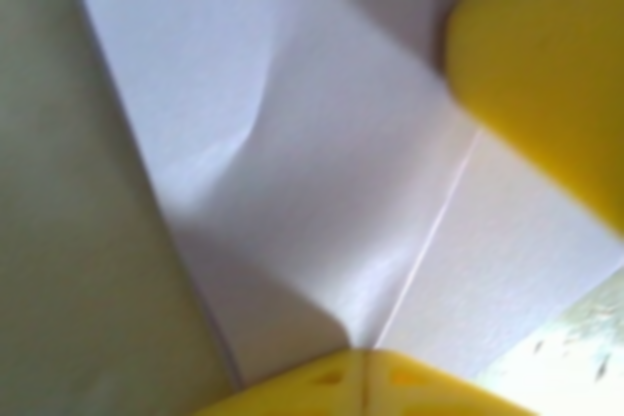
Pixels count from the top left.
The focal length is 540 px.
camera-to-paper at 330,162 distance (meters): 0.079
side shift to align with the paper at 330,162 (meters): left: 0.005
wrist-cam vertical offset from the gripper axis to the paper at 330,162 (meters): up: 0.040
